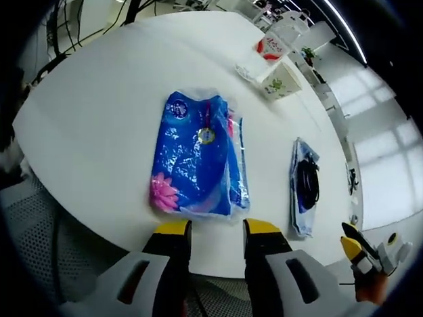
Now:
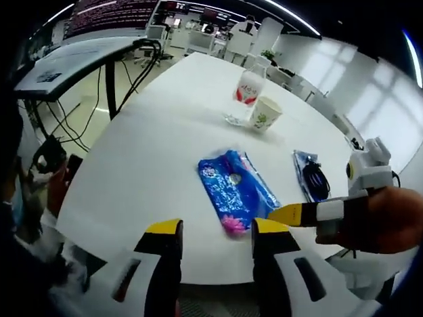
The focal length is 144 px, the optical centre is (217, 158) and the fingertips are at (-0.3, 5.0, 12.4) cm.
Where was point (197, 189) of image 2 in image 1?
[150, 125]
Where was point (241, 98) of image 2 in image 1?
[262, 50]
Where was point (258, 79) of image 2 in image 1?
[287, 40]
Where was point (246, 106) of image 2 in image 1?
[264, 61]
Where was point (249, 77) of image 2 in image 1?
[278, 33]
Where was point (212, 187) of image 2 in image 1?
[169, 129]
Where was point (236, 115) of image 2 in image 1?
[248, 68]
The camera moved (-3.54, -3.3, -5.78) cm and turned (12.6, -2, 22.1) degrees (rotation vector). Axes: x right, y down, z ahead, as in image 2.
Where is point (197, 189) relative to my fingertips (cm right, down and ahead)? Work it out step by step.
In image 1: (150, 125)
Lens distortion: too large to triangulate
Depth ≈ 20.7 cm
Right of the camera ≈ -3.0 cm
Down from the camera ≈ 4.7 cm
From the fingertips = (right, down, depth) - fingertips = (-3.0, 4.7, 20.7) - (-0.3, 5.0, 12.4) = (-2.7, -0.3, 8.3) cm
Between the fingers? no
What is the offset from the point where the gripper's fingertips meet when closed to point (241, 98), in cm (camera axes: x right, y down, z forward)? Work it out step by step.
In image 1: (262, 50)
Lens distortion: too large to triangulate
Depth ≈ 29.0 cm
Right of the camera ≈ 5.3 cm
Down from the camera ≈ -12.9 cm
From the fingertips = (right, down, depth) - fingertips = (5.3, -12.9, 29.0) - (-0.3, 5.0, 12.4) = (5.6, -17.9, 16.6) cm
Between the fingers? no
